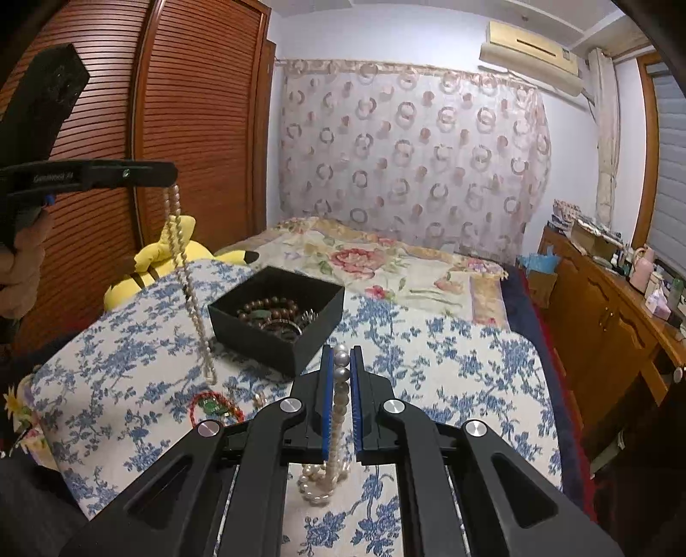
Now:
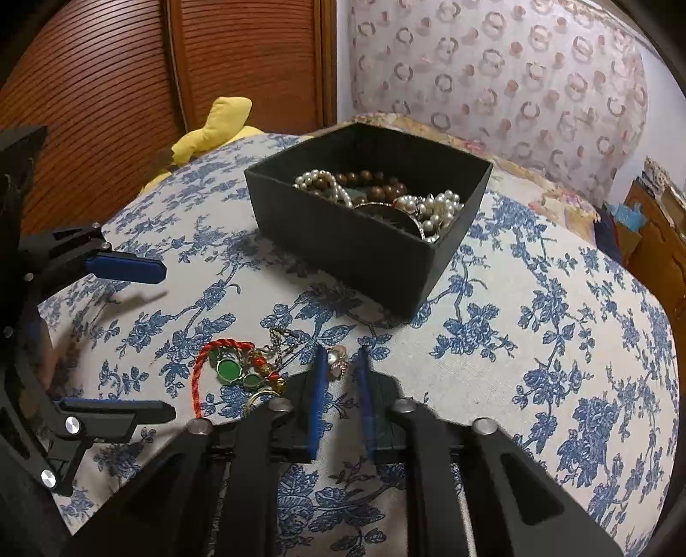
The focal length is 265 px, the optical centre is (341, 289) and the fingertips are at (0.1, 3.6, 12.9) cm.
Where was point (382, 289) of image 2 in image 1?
[279, 364]
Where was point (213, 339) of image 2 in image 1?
[199, 393]
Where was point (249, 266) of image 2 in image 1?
[212, 357]
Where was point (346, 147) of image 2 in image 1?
[262, 283]
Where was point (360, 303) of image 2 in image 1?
[271, 373]
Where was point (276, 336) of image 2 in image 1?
[231, 390]
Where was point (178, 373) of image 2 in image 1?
[180, 411]
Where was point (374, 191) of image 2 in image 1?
[275, 313]
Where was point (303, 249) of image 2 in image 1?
[240, 348]
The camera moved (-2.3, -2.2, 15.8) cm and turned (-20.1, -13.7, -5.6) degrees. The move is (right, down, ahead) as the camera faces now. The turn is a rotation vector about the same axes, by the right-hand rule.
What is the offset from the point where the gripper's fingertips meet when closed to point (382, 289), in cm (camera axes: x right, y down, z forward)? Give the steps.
Same point in image 1: (279, 364)
Lens distortion: too large to triangulate
Estimated depth ≈ 14.2 cm
Right of the camera = (x − centre x) × depth / focal length = (382 − 341) × 14.2 / 265 = 2.2 cm
Down from the camera = (y − centre y) × depth / focal length = (289 − 289) × 14.2 / 265 = 0.0 cm
From the fingertips = (right, down, depth) − fingertips = (2.2, 0.0, 14.2) − (0.1, 3.6, 12.9) = (2.1, -3.6, 1.3) cm
If I closed now, would that point be between the fingertips? no
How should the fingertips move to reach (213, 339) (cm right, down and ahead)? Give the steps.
Same point in image 1: (199, 393)
Lens distortion: too large to triangulate
Estimated depth ≈ 14.0 cm
Right of the camera ≈ -7.5 cm
Down from the camera ≈ 2.9 cm
From the fingertips = (right, down, depth) − fingertips = (-7.5, 2.9, 14.0) − (0.1, 3.6, 12.9) = (-7.6, -0.7, 1.1) cm
If I closed now, would that point be between the fingertips? no
